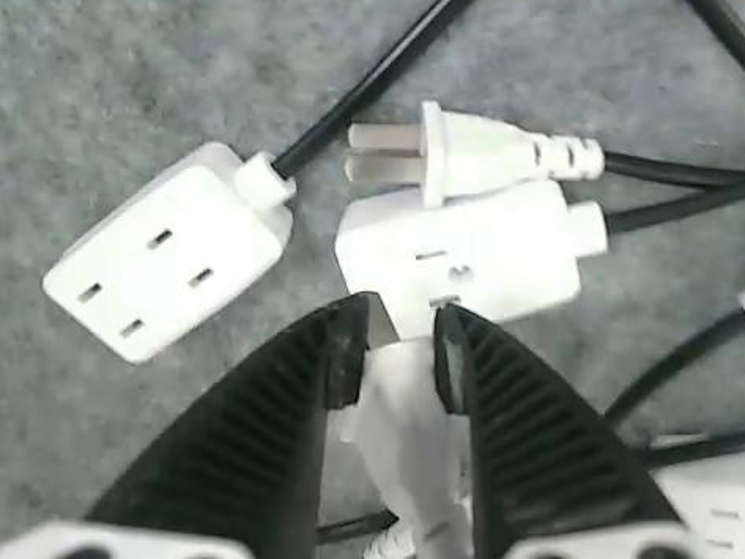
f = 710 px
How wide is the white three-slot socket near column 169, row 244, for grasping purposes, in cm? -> 3.0
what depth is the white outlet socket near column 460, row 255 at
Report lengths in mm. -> 151
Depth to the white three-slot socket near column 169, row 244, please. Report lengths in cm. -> 14.9
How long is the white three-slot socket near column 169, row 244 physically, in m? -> 0.054
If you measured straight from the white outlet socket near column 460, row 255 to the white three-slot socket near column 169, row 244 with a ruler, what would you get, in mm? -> 61
